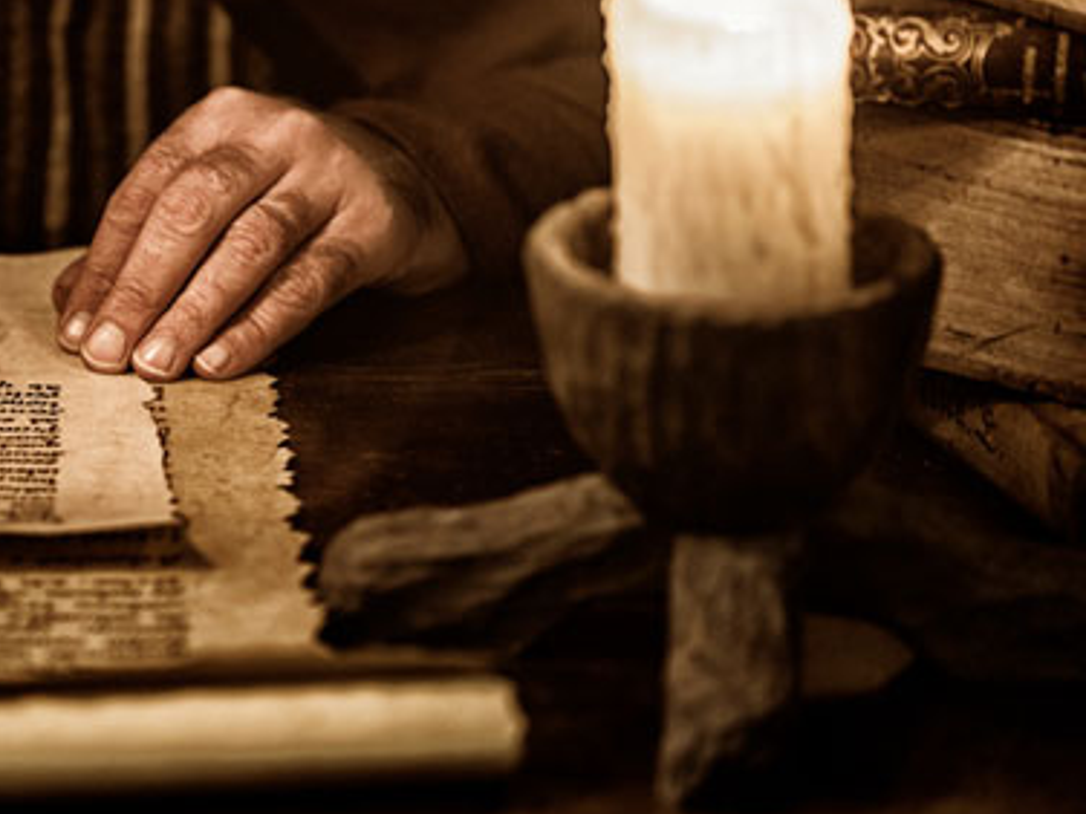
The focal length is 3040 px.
Query: How far into the scene is the wooden candle holder @ (729,451), counting from the camera?
A) 62 inches
B) 35 inches
Result: B
Query: What is the distance between the camera and the white candle @ (732,125)?
A) 34 inches
B) 53 inches
Result: A
Query: Can you tell if the spot at (501,18) is closer to the camera than the spot at (1041,471)?
A) No
B) Yes
Result: A
